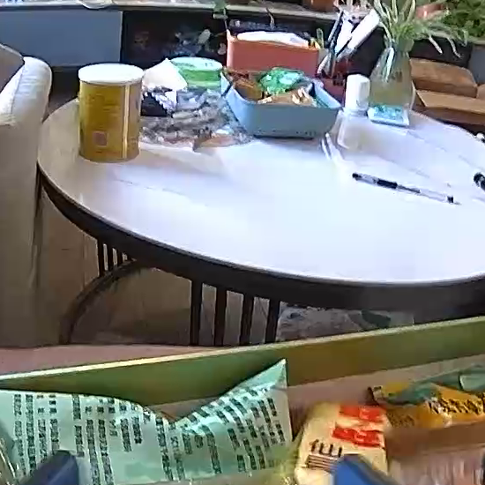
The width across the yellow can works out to 8.1 centimetres.
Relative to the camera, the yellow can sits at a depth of 80.7 centimetres.
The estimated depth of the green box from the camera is 25.9 centimetres.
